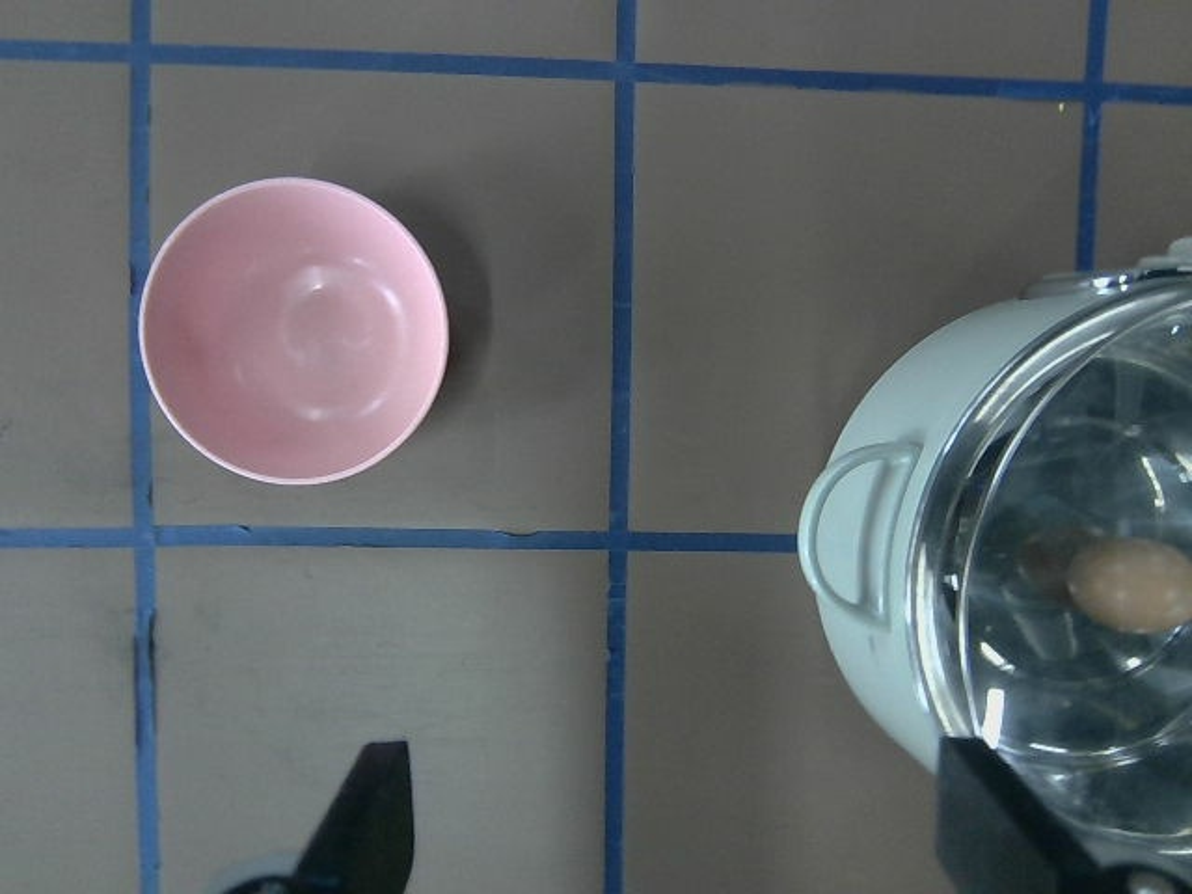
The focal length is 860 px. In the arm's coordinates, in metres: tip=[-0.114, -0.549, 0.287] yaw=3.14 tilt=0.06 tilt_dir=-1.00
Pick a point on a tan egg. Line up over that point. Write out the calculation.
Tan egg: at (1127, 582)
Going straight down, the gripper lands at: (643, 529)
Gap right in the image ≈ 0.217 m
Gap up in the image ≈ -0.017 m
Image right, in the arm's axes = (cos(yaw), sin(yaw)) = (cos(3.14), sin(3.14)) = (-1.000, 0.002)
Image up, in the arm's axes = (-sin(yaw), cos(yaw)) = (-0.002, -1.000)
Move = gap right × image right + gap up × image up = 0.217 × (-1.000, 0.002) + (-0.017) × (-0.002, -1.000) = (-0.217, 0.017) m
Goal = tip + move = (-0.114, -0.549) + (-0.217, 0.017) = (-0.331, -0.532) m
Length of the move = √((-0.217)² + 0.017²) = 0.218 m
Lined up to begin with (within 0.02 m)? 0.218 ≥ 0.02, so no
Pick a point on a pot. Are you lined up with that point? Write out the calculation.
Pot: at (1008, 457)
Going straight down, the gripper lands at: (643, 529)
Gap right in the image ≈ 0.132 m
Gap up in the image ≈ 0.045 m
Image right, in the arm's axes = (cos(yaw), sin(yaw)) = (cos(3.14), sin(3.14)) = (-1.000, 0.002)
Image up, in the arm's axes = (-sin(yaw), cos(yaw)) = (-0.002, -1.000)
Move = gap right × image right + gap up × image up = 0.132 × (-1.000, 0.002) + 0.045 × (-0.002, -1.000) = (-0.132, -0.045) m
Goal = tip + move = (-0.114, -0.549) + (-0.132, -0.045) = (-0.246, -0.594) m
Length of the move = √((-0.132)² + (-0.045)²) = 0.139 m
Lined up (within 0.02 m)? 0.139 ≥ 0.02, so no
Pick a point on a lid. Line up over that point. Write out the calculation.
Lid: at (1073, 606)
Going straight down, the gripper lands at: (643, 529)
Gap right in the image ≈ 0.197 m
Gap up in the image ≈ -0.029 m
Image right, in the arm's axes = (cos(yaw), sin(yaw)) = (cos(3.14), sin(3.14)) = (-1.000, 0.002)
Image up, in the arm's axes = (-sin(yaw), cos(yaw)) = (-0.002, -1.000)
Move = gap right × image right + gap up × image up = 0.197 × (-1.000, 0.002) + (-0.029) × (-0.002, -1.000) = (-0.197, 0.029) m
Goal = tip + move = (-0.114, -0.549) + (-0.197, 0.029) = (-0.311, -0.520) m
Length of the move = √((-0.197)² + 0.029²) = 0.199 m
Lined up to begin with (within 0.02 m)? 0.199 ≥ 0.02, so no
